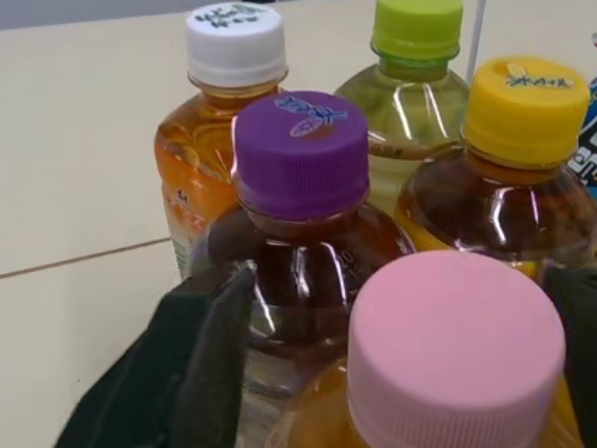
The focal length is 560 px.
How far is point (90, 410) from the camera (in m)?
0.06
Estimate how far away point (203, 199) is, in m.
0.17
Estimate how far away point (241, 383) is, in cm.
10.3
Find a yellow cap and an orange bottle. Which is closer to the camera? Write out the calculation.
Yellow cap: pixel (527, 107), depth ≈ 12.1 cm
Orange bottle: pixel (235, 40), depth ≈ 15.1 cm
Compare the depths: 12.1 < 15.1
Answer: yellow cap
